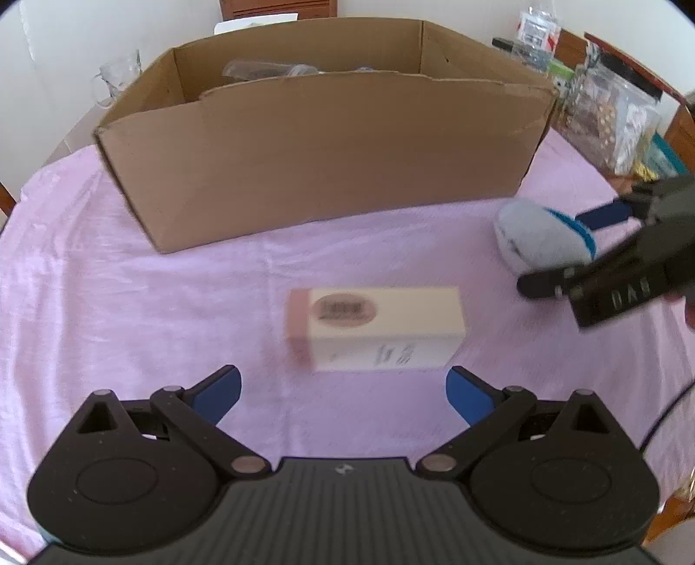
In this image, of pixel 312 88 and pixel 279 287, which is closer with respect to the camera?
pixel 312 88

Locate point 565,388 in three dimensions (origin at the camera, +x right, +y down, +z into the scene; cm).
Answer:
(12.7, 5.5, 14.9)

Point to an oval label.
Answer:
[344,309]

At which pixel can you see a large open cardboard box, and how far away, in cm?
(322, 144), 16.0 cm

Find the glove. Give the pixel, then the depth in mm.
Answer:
(543, 237), 173 mm

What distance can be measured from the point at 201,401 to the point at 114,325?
12.6cm

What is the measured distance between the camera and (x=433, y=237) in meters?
0.21

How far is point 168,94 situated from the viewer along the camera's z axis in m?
0.23

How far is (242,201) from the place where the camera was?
0.18 meters

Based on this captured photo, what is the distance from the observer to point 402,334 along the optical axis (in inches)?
5.01

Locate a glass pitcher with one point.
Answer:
[117, 74]

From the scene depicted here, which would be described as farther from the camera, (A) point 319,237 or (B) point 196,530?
(A) point 319,237

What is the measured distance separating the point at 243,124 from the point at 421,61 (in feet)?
0.96

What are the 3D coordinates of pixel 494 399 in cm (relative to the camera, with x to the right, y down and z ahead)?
(4.9, 3.5, 9.4)

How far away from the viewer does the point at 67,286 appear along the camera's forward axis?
186mm

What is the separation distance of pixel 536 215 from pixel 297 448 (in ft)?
0.65

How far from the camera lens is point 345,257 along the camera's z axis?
0.20m

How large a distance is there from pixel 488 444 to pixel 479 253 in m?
0.16

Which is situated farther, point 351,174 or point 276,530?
point 351,174

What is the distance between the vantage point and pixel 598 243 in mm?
213

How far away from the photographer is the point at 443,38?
249 millimetres
